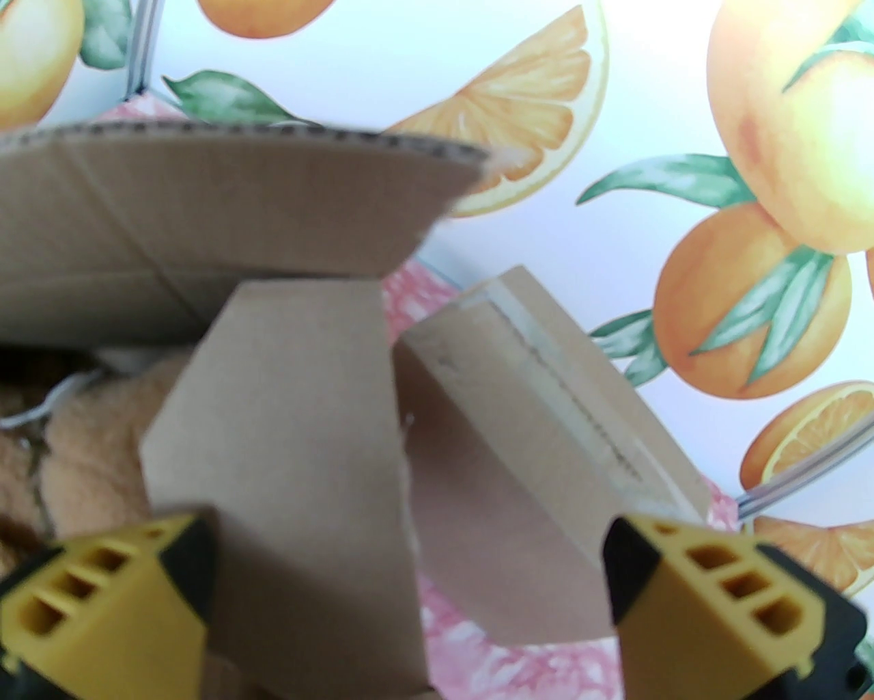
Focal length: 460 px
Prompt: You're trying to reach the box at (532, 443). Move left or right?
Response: In the photo, the box at (532, 443) is found to the right of the gripper.

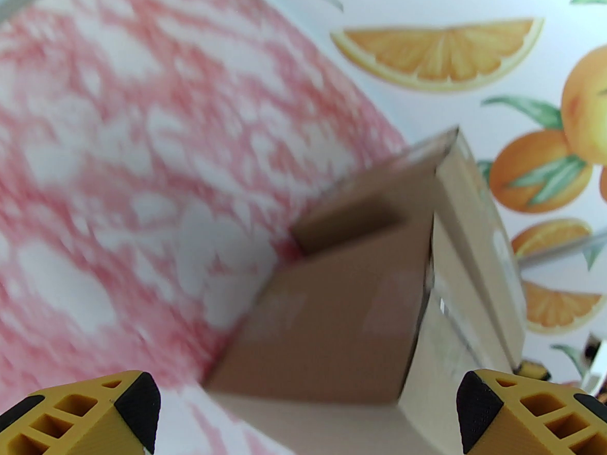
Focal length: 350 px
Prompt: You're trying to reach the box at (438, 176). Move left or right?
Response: In the photo, the box at (438, 176) is found to the right of the gripper.

